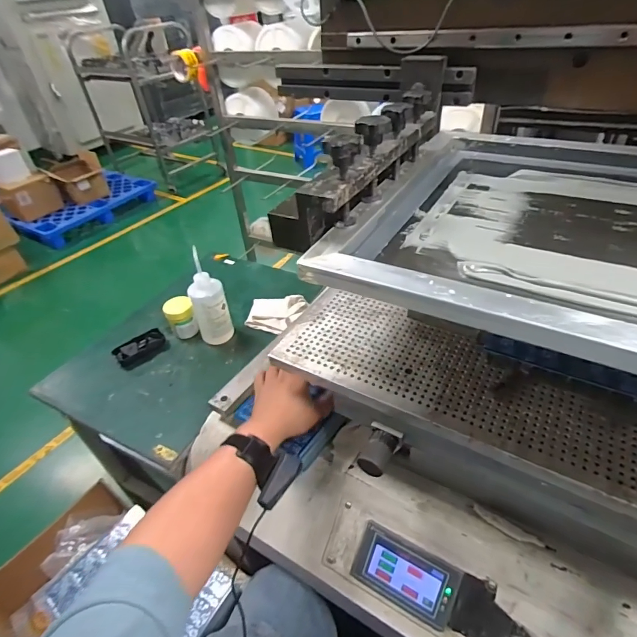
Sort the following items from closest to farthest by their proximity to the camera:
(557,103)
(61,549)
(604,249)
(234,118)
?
(604,249) → (557,103) → (61,549) → (234,118)

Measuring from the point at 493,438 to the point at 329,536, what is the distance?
12.80 inches

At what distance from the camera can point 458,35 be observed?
0.569 metres

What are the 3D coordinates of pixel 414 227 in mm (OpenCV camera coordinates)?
(108, -101, 446)

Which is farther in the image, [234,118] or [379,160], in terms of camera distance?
[234,118]

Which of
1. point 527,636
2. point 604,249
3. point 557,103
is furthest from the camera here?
point 557,103

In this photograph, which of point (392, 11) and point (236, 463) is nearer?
point (236, 463)

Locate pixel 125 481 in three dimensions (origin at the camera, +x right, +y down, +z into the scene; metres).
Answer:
(-0.516, 0.435, 1.071)

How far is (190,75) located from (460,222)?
134.7 centimetres

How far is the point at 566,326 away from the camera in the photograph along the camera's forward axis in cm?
28.3

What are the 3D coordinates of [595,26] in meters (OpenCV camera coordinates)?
(0.343, -0.361, 0.495)

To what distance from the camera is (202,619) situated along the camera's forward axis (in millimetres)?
674

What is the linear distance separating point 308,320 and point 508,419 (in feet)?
0.978

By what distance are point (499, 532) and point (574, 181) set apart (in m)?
0.461

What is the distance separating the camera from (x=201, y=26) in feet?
4.483

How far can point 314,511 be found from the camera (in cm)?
63.4

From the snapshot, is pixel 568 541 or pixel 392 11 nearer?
pixel 568 541

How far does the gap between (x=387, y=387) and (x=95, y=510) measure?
1.053m

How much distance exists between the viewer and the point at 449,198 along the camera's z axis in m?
0.493

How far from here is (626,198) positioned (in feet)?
1.489

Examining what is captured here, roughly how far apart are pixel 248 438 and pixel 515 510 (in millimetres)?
369

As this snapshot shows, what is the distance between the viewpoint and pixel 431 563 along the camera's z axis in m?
0.544

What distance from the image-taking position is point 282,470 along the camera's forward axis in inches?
20.18
